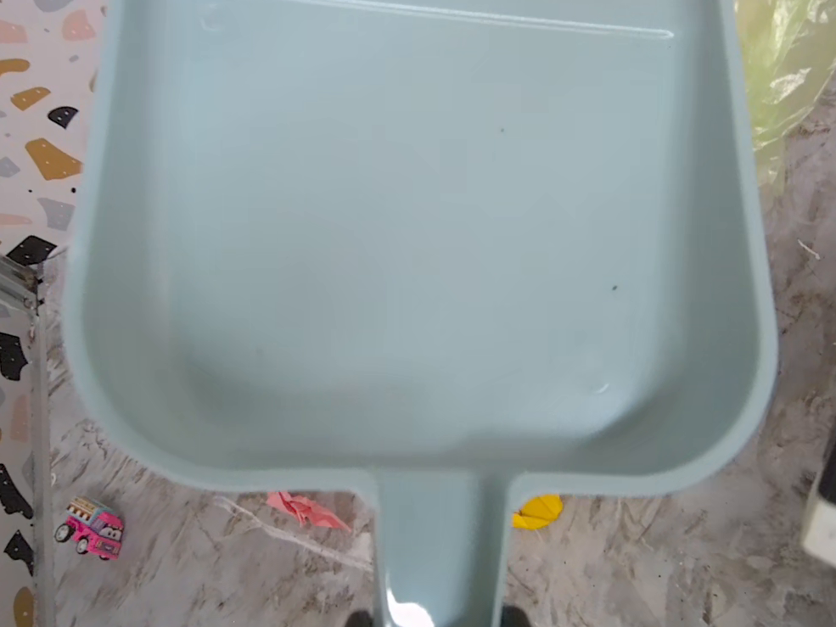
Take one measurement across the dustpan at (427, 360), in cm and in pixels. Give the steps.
Actual size ≈ 11.5 cm
Edge pixels: (66, 319), (766, 399)
Size in pixels = √((766 − 66)² + (399 − 319)²) = 705 px
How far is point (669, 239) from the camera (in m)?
0.125
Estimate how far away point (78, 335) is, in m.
0.088
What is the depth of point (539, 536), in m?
0.367
